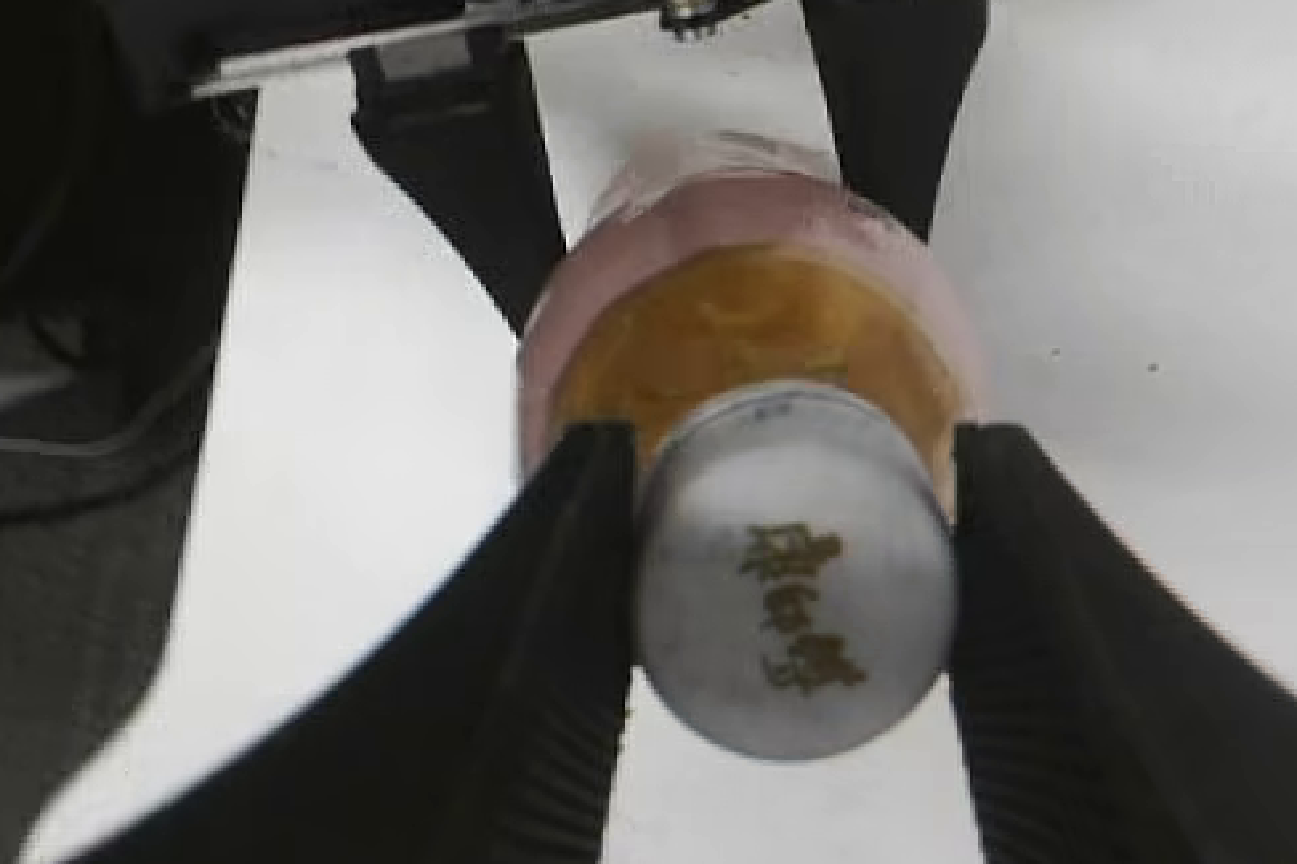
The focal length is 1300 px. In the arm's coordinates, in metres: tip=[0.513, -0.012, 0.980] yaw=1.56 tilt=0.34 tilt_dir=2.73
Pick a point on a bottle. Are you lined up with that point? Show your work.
Bottle: at (748, 315)
Spot straight below the gripper: (800, 527)
Offset right in the image: about -0.002 m
Offset up in the image: about 0.017 m
Image right, in the arm's axes = (cos(yaw), sin(yaw)) = (cos(1.56), sin(1.56)) = (0.011, 1.000)
Image up, in the arm's axes = (-sin(yaw), cos(yaw)) = (-1.000, 0.011)
Move = offset right * image right + offset up * image up = -0.002 * (0.011, 1.000) + 0.017 * (-1.000, 0.011) = (-0.017, -0.002) m
Goal = tip + move = (0.513, -0.012) + (-0.017, -0.002) = (0.496, -0.014) m
Length of the move = sqrt((-0.017)^2 + (-0.002)^2) = 0.017 m
Lined up (within 0.02 m)? 0.017 < 0.02, so yes
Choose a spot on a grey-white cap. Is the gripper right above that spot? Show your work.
Grey-white cap: at (796, 594)
Spot straight below the gripper: (800, 527)
Offset right in the image: about -0.003 m
Offset up in the image: about 0.000 m
Image right, in the arm's axes = (cos(yaw), sin(yaw)) = (cos(1.56), sin(1.56)) = (0.011, 1.000)
Image up, in the arm's axes = (-sin(yaw), cos(yaw)) = (-1.000, 0.011)
Move = offset right * image right + offset up * image up = -0.003 * (0.011, 1.000) + 0.000 * (-1.000, 0.011) = (0.000, -0.003) m
Goal = tip + move = (0.513, -0.012) + (0.000, -0.003) = (0.513, -0.015) m
Length of the move = sqrt(0.000^2 + (-0.003)^2) = 0.003 m
Lined up (within 0.02 m)? 0.003 < 0.02, so yes
